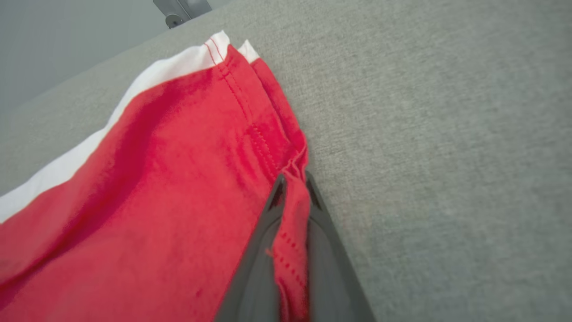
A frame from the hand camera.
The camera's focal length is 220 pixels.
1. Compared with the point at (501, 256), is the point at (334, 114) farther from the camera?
yes
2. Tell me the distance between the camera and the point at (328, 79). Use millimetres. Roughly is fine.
136 mm
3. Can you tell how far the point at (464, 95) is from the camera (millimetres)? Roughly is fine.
112 mm
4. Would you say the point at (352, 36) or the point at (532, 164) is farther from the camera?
the point at (352, 36)
